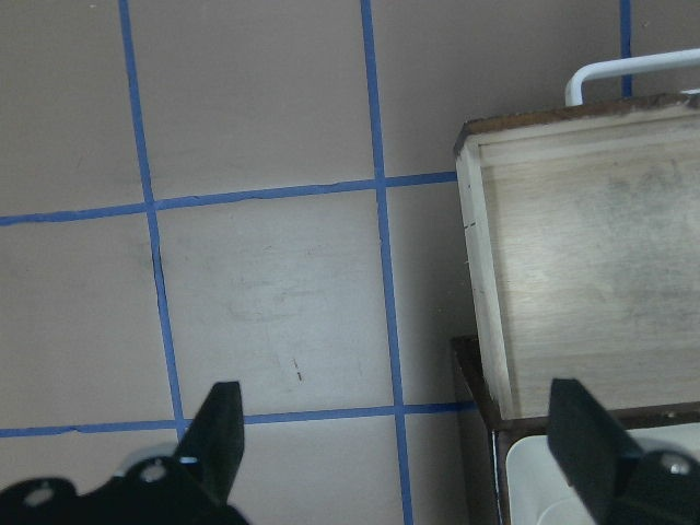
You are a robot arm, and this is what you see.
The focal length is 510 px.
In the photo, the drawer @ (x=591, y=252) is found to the right of the gripper.
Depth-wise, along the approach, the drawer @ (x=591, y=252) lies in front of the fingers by 23.8 centimeters.
